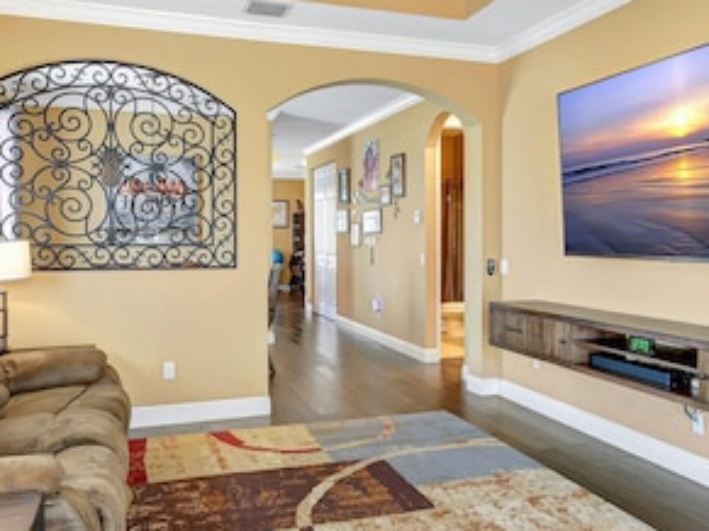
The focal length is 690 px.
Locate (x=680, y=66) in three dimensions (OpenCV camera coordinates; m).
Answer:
(1.64, -1.00, 3.33)

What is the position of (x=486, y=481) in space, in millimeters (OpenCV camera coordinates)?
(686, 1100, 3580)

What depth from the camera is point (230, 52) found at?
4.75 metres

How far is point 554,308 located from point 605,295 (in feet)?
1.11

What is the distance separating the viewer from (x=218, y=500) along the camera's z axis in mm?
3410

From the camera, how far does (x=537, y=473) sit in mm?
3663

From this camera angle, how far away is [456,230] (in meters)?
10.0

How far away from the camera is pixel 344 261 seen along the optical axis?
962 cm

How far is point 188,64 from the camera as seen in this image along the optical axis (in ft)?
15.3

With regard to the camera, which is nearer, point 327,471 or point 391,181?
point 327,471

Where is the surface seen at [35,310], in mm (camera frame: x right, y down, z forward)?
(-2068, 282, 4579)

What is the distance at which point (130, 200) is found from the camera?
5078 millimetres

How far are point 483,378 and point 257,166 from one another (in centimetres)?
246

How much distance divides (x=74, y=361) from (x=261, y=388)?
1472 mm

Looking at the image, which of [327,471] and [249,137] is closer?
[327,471]

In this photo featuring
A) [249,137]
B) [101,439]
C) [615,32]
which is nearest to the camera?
[101,439]

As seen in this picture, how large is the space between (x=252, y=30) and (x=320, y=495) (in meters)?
3.11

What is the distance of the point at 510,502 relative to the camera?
330cm

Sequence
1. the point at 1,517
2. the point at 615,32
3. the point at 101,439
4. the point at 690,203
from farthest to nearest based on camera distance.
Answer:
the point at 615,32, the point at 690,203, the point at 101,439, the point at 1,517

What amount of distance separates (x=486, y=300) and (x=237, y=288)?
1.96m

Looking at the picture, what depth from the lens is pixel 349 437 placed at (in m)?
4.37

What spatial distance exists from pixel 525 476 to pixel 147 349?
2.61m
